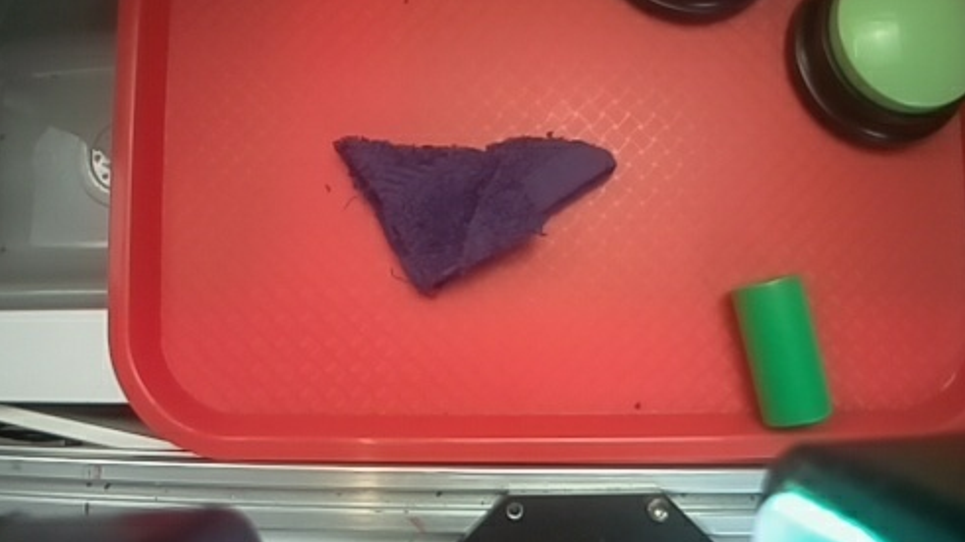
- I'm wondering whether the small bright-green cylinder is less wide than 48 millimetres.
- yes
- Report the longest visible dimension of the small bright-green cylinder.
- 63 millimetres
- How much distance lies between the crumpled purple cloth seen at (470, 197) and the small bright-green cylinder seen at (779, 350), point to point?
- 143 millimetres
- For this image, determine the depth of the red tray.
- 293 millimetres
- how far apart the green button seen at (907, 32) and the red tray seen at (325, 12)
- 254 millimetres
